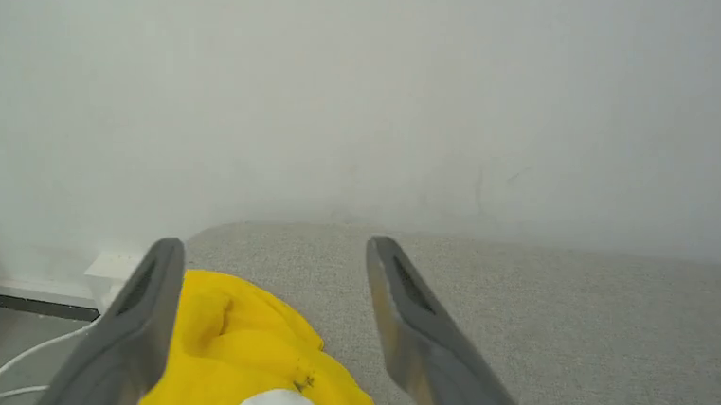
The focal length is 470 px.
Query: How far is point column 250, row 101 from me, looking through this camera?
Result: 0.498 meters
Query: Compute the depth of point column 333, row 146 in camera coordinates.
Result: 0.524 meters
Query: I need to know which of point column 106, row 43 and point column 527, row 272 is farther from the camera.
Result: Point column 106, row 43
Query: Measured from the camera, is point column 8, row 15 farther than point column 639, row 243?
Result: No
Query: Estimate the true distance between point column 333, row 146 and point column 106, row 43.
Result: 0.273 meters
